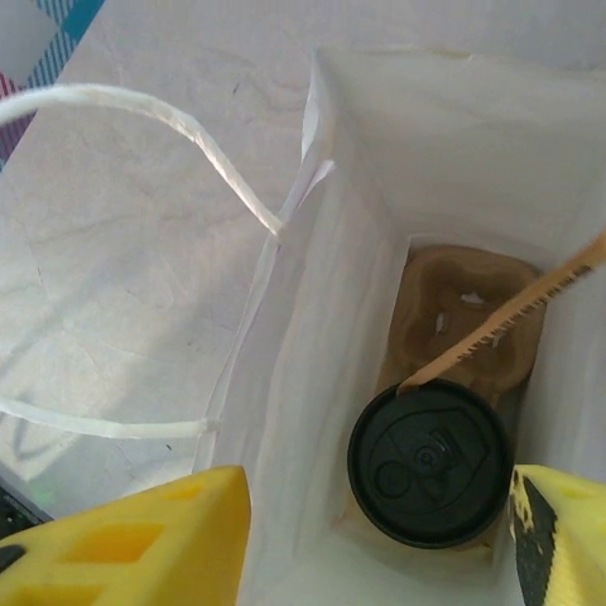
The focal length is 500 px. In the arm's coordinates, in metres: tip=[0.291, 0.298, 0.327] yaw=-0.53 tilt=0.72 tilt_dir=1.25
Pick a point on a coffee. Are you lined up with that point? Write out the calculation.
Coffee: pixel (431, 463)
Spot straight below the gripper: (437, 452)
Offset right in the picture: about -0.004 m
Offset up in the picture: about -0.006 m
Picture right, in the arm's axes = (cos(yaw), sin(yaw)) = (cos(-0.53), sin(-0.53)) = (0.863, -0.506)
Picture up, in the arm's axes = (-sin(yaw), cos(yaw)) = (0.506, 0.863)
Move = offset right * picture right + offset up * picture up = -0.004 * (0.863, -0.506) + (-0.006) * (0.506, 0.863) = (-0.006, -0.003) m
New position = tip + move = (0.291, 0.298) + (-0.006, -0.003) = (0.285, 0.295) m
Distance to move = sqrt((-0.006)^2 + (-0.003)^2) = 0.007 m
Lined up (within 0.02 m)? 0.007 < 0.02, so yes
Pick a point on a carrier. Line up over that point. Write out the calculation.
Carrier: pixel (463, 314)
Spot straight below the gripper: (437, 452)
Offset right in the picture: about 0.017 m
Offset up in the picture: about 0.102 m
Picture right, in the arm's axes = (cos(yaw), sin(yaw)) = (cos(-0.53), sin(-0.53)) = (0.863, -0.506)
Picture up, in the arm's axes = (-sin(yaw), cos(yaw)) = (0.506, 0.863)
Move = offset right * picture right + offset up * picture up = 0.017 * (0.863, -0.506) + 0.102 * (0.506, 0.863) = (0.066, 0.079) m
New position = tip + move = (0.291, 0.298) + (0.066, 0.079) = (0.357, 0.377) m
Distance to move = sqrt(0.066^2 + 0.079^2) = 0.103 m
Lined up before moving (within 0.02 m)? 0.103 >= 0.02, so no
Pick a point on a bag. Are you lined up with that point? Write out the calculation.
Bag: pixel (476, 139)
Spot straight below the gripper: (437, 452)
Offset right in the picture: about 0.027 m
Offset up in the picture: about 0.127 m
Picture right, in the arm's axes = (cos(yaw), sin(yaw)) = (cos(-0.53), sin(-0.53)) = (0.863, -0.506)
Picture up, in the arm's axes = (-sin(yaw), cos(yaw)) = (0.506, 0.863)
Move = offset right * picture right + offset up * picture up = 0.027 * (0.863, -0.506) + 0.127 * (0.506, 0.863) = (0.088, 0.096) m
New position = tip + move = (0.291, 0.298) + (0.088, 0.096) = (0.379, 0.394) m
Distance to move = sqrt(0.088^2 + 0.096^2) = 0.130 m
Lined up (within 0.02 m)? 0.130 >= 0.02, so no
